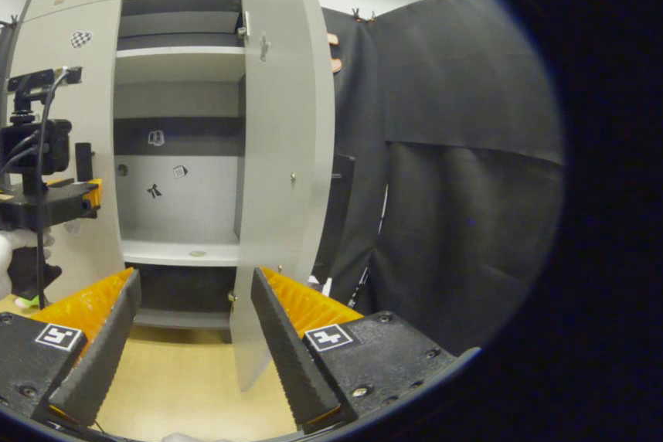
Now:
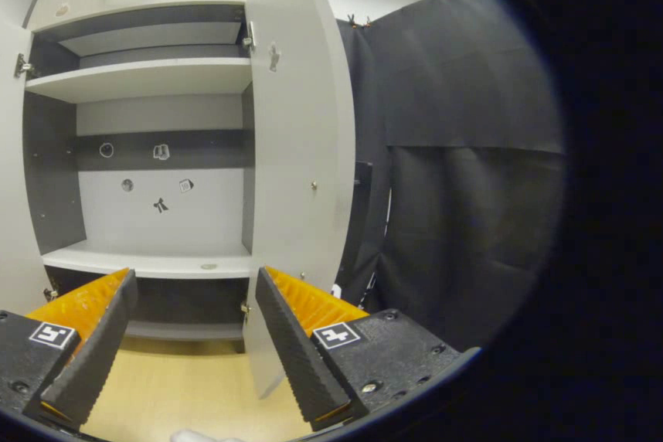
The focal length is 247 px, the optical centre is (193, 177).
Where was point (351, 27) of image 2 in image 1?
[355, 21]
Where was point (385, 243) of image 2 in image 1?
[380, 239]
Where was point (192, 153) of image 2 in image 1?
[187, 140]
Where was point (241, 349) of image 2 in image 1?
[227, 339]
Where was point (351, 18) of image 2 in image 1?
[355, 12]
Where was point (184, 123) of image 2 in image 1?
[179, 110]
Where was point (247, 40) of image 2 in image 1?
[242, 30]
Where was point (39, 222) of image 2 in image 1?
hidden
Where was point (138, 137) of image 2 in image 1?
[134, 123]
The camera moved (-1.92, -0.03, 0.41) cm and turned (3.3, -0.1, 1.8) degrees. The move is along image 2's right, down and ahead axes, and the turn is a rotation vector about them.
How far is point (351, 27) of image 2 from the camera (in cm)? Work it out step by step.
Match in image 1: (355, 21)
Lens distortion: too large to triangulate
Depth ≈ 83.4 cm
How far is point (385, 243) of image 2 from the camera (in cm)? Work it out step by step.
Match in image 1: (380, 239)
Lens distortion: too large to triangulate
Depth ≈ 91.2 cm
